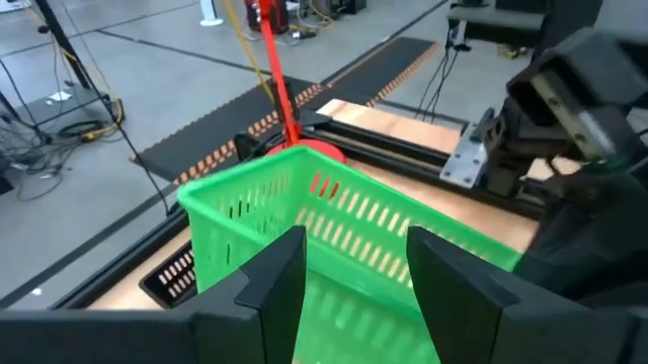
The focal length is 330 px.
Shift the hand to face the black basket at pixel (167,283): how much over and up or down? Reply in plain English.
In the plane at right angles to the fingers, the tool must move to align with the black basket by 18.3 cm to the left and 16.5 cm down.

How far is it, along the gripper's heading, from the fingertips to the black basket? Reply in plain English.
Projected onto the approach axis, the distance from the fingertips to the black basket comes to 19.8 cm.

